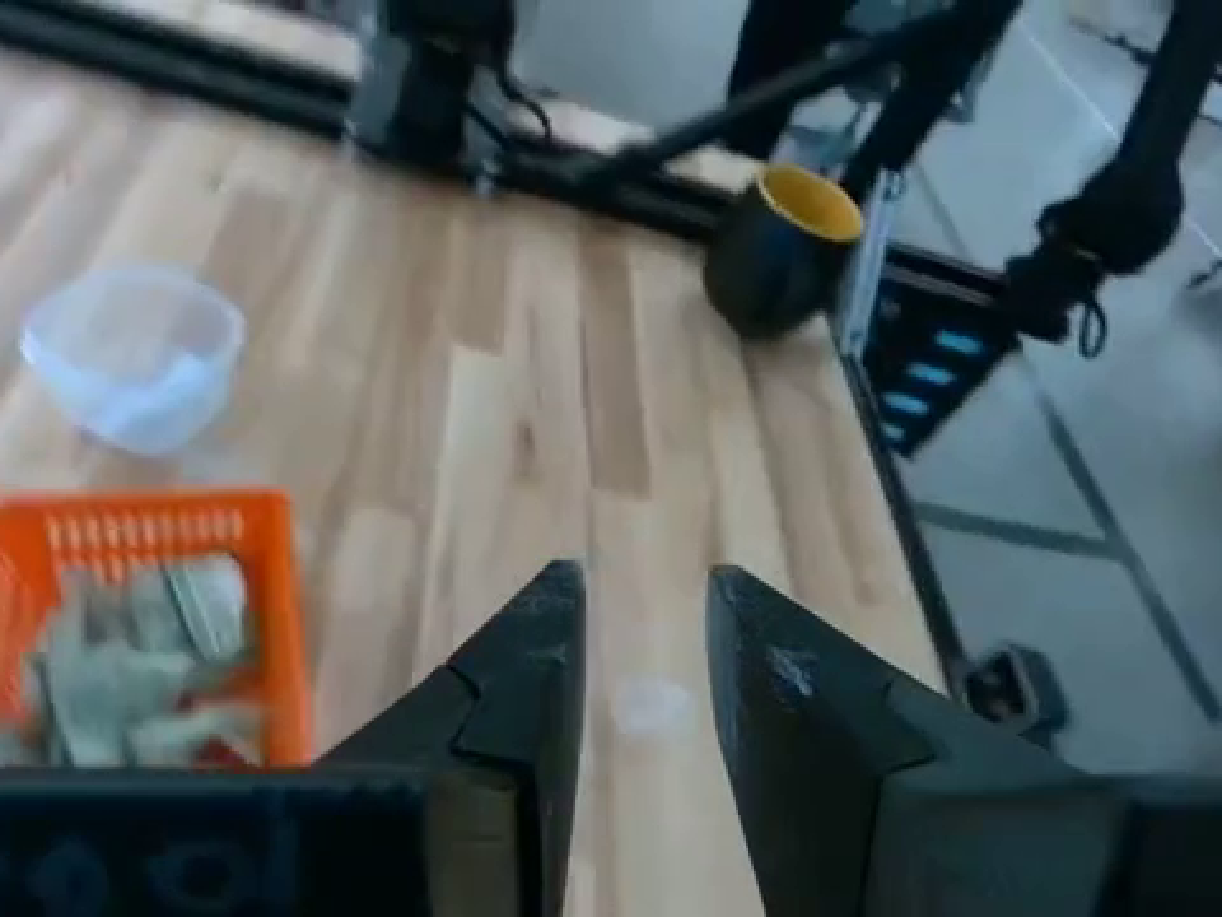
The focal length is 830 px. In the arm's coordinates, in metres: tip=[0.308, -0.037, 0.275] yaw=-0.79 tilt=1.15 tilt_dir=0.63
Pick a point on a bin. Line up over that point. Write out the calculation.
Bin: at (143, 635)
Going straight down, the gripper lands: below the image
Gap right in the image ≈ -0.120 m
Gap up in the image ≈ 0.125 m
Image right, in the arm's axes = (cos(yaw), sin(yaw)) = (cos(-0.79), sin(-0.79)) = (0.704, -0.710)
Image up, in the arm's axes = (-sin(yaw), cos(yaw)) = (0.710, 0.704)
Move = gap right · image right + gap up · image up = -0.120 · (0.704, -0.710) + 0.125 · (0.710, 0.704) = (0.004, 0.173) m
Goal = tip + move = (0.308, -0.037) + (0.004, 0.173) = (0.312, 0.136) m
Distance to move = √(0.004² + 0.173²) = 0.173 m
Lined up already (within 0.02 m)? 0.173 ≥ 0.02, so no
